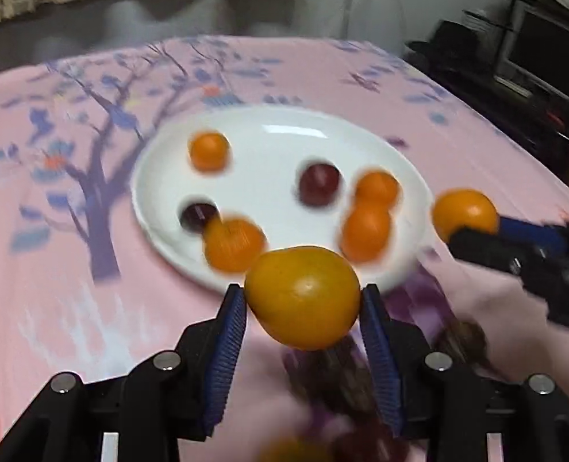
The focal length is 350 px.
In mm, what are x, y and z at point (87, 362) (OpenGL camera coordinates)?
(-124, -84, -187)

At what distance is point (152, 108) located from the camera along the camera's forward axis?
40.4 centimetres

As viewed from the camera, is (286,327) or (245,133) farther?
(245,133)

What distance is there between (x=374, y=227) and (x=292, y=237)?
6.8 centimetres

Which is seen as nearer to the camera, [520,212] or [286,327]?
[286,327]

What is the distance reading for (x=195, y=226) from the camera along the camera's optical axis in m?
0.25

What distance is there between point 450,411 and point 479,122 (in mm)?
536

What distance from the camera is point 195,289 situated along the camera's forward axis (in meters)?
0.24

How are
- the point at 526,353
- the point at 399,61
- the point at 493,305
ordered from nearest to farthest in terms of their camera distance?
the point at 526,353 → the point at 493,305 → the point at 399,61

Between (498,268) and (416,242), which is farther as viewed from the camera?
(416,242)

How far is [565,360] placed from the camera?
210 millimetres

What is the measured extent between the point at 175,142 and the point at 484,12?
150.7 cm

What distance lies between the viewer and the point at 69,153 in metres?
0.33

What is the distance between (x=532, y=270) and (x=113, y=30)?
1.11 metres

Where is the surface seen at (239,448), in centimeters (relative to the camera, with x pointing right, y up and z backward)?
(-2.6, -12.0, -16.8)

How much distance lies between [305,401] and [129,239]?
0.574 ft

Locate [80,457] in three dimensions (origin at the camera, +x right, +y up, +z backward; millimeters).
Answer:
(-44, -49, -55)

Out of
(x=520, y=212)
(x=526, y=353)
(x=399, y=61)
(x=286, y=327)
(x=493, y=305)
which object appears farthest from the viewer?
(x=399, y=61)

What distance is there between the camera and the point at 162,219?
0.26 m

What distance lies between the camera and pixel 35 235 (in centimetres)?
24.7

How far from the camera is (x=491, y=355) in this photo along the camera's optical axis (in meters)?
0.22

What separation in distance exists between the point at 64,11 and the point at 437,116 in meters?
1.00

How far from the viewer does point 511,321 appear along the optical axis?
0.786 feet
